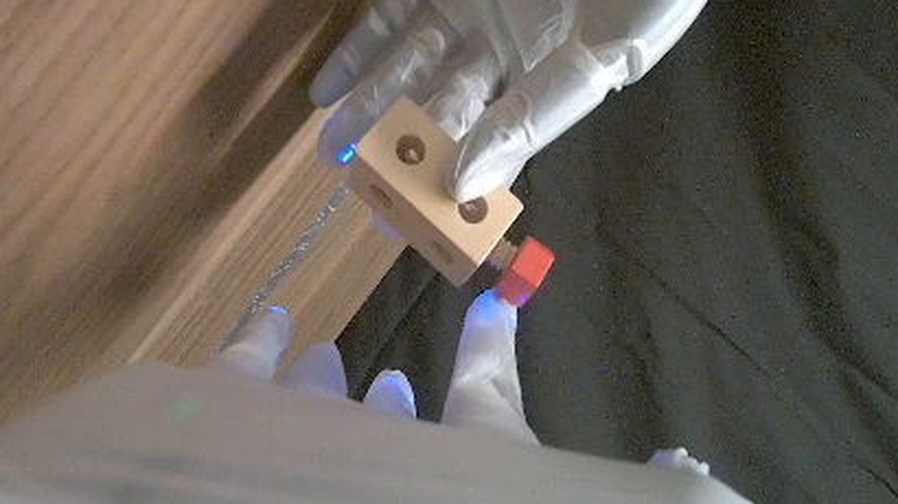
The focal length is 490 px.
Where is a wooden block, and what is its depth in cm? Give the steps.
Pixel: (404, 158)
Endpoints: (368, 132), (492, 247)
Span in pixels = √((492 − 368)² + (247 − 132)²) = 169 px
Physical span ≈ 6.2 cm
Distance from the camera = focal length × physical span ÷ span in pixels = 490 × 6.2 ÷ 169 = 18.0 cm
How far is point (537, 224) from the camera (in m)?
0.641
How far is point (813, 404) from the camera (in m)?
0.608
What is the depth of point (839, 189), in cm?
64.7
